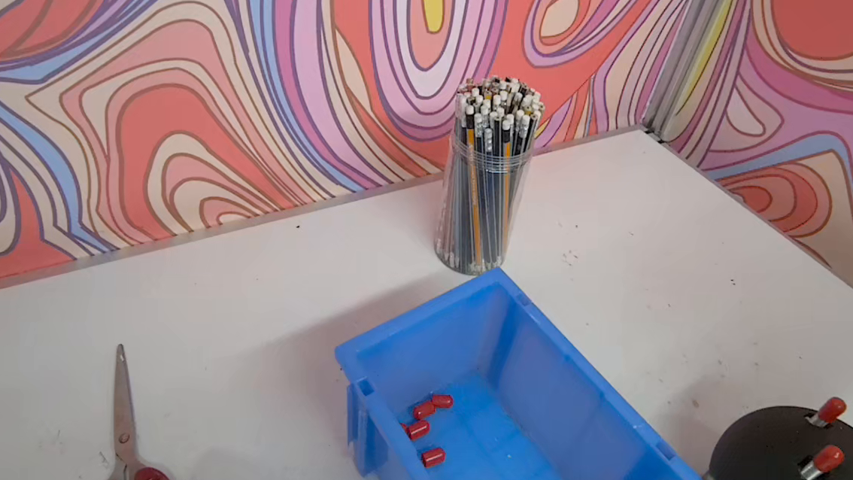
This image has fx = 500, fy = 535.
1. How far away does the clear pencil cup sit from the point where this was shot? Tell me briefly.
It's roughly 49.3 centimeters from the lens.
